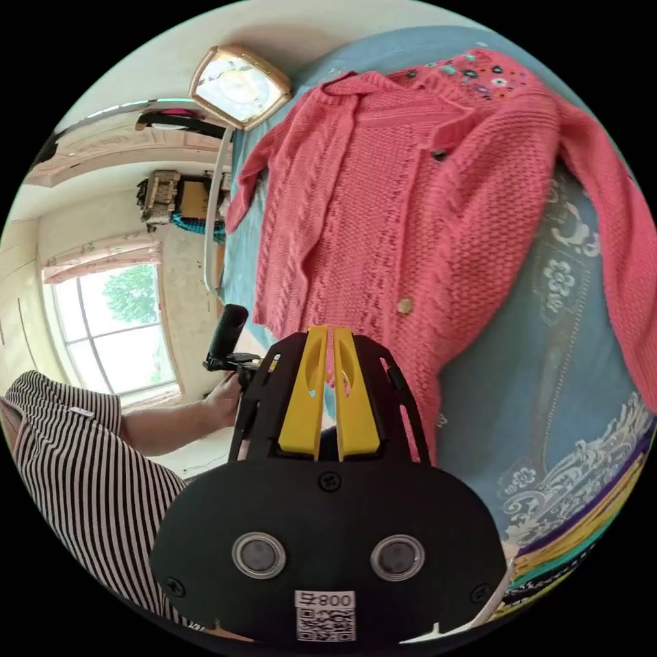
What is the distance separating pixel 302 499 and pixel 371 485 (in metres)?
0.020

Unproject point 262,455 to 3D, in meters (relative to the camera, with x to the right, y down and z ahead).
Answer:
(-0.023, 0.040, 0.053)

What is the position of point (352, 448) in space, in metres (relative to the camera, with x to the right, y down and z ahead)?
(0.007, 0.039, 0.058)

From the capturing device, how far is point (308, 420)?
6.6 centimetres

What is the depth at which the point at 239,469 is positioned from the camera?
0.146 ft

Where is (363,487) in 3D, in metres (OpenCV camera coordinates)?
(0.009, 0.043, 0.043)

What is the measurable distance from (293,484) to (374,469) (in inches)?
0.94

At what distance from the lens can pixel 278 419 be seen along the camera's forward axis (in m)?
0.066

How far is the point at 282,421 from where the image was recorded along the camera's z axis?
6.5 centimetres

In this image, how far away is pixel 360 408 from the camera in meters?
0.072

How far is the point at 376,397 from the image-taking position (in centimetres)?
7.5

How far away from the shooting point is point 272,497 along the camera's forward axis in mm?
39

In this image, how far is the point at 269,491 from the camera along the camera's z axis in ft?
0.134

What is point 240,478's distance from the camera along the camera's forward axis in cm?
4.2
